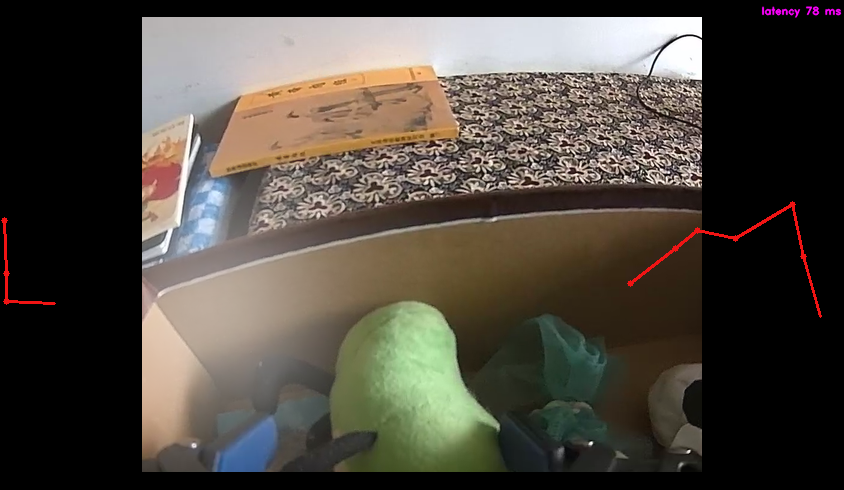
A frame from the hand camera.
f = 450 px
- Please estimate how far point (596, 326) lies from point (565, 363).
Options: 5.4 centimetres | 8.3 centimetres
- 5.4 centimetres
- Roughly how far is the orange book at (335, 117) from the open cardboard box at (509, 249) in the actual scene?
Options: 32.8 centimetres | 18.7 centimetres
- 32.8 centimetres
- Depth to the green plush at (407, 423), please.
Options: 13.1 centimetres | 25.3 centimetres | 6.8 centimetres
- 13.1 centimetres
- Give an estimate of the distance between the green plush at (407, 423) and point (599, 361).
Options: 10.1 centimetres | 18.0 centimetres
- 10.1 centimetres
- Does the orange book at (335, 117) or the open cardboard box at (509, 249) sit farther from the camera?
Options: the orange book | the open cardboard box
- the orange book
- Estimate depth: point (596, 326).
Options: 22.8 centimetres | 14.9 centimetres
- 22.8 centimetres
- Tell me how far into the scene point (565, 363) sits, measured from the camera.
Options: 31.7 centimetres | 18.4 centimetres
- 18.4 centimetres
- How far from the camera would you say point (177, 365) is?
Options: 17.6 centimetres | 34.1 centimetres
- 17.6 centimetres
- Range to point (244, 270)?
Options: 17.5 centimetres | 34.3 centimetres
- 17.5 centimetres
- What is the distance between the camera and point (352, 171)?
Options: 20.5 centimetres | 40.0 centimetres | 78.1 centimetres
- 40.0 centimetres
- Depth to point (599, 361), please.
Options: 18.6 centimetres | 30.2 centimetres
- 18.6 centimetres
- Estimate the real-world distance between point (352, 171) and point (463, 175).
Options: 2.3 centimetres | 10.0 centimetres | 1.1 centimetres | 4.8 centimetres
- 10.0 centimetres
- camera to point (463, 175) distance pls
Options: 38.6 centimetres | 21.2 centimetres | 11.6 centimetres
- 38.6 centimetres
